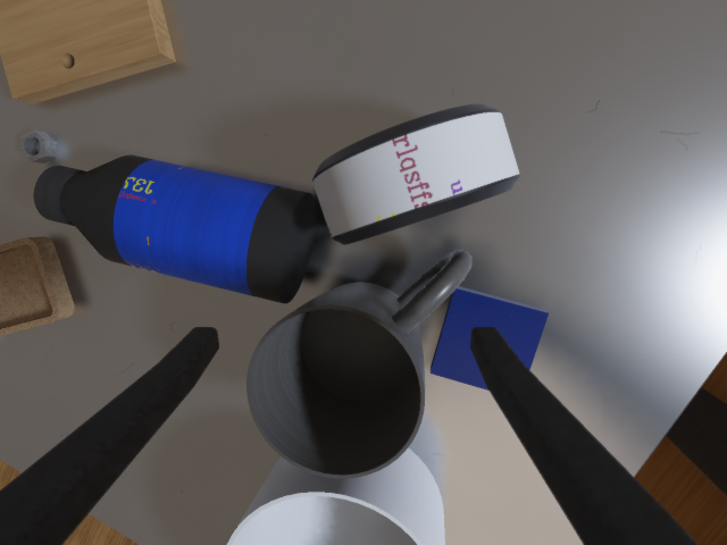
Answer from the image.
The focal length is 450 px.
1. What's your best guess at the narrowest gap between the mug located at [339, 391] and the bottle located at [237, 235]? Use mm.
7 mm
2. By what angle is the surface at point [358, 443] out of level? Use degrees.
88 deg
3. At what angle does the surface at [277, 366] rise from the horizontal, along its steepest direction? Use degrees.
88 deg
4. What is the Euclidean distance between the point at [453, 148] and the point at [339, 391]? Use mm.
154 mm
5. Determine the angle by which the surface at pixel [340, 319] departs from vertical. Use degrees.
90 deg
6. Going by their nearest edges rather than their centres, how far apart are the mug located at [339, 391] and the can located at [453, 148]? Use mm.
18 mm
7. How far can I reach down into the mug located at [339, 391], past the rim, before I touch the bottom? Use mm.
67 mm
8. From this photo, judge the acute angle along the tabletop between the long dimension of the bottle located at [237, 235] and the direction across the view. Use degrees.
12 deg
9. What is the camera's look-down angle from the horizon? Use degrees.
78 deg
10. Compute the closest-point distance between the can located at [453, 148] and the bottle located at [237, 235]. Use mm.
9 mm
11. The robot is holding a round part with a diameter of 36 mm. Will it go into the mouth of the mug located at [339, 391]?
yes
